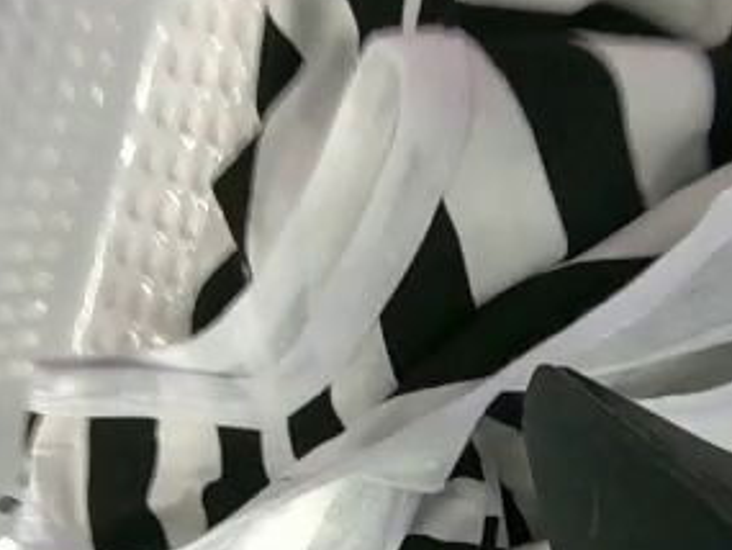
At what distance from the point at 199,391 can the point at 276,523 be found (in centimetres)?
3.8

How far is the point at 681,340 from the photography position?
0.208 meters

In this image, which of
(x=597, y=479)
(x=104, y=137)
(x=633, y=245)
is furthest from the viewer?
(x=104, y=137)

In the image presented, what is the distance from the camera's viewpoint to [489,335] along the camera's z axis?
211 mm

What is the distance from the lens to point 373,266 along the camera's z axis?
216 mm

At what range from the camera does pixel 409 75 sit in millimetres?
204

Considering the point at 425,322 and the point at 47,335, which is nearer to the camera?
the point at 425,322

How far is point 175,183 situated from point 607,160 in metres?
0.166

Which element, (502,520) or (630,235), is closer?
(630,235)

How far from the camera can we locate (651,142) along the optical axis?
210 millimetres

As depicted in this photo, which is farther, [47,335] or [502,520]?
[47,335]

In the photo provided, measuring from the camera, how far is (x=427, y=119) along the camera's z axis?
0.670ft

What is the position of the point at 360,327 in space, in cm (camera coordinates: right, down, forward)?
(-0.2, 1.1, 22.2)

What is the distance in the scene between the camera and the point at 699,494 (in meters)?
0.100

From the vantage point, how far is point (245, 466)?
24.7 cm

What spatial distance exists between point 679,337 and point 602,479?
0.089 m

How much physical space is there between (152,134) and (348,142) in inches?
5.38

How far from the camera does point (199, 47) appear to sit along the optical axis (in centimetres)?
32.5

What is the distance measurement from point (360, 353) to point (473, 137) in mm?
53

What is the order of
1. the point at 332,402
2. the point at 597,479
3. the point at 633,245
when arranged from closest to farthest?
the point at 597,479 < the point at 633,245 < the point at 332,402

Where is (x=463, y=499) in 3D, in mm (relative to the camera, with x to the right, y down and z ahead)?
(22, 52, 240)

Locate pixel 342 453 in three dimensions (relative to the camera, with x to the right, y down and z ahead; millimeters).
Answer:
(-5, 39, 222)

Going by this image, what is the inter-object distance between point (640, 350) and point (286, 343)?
0.076 m
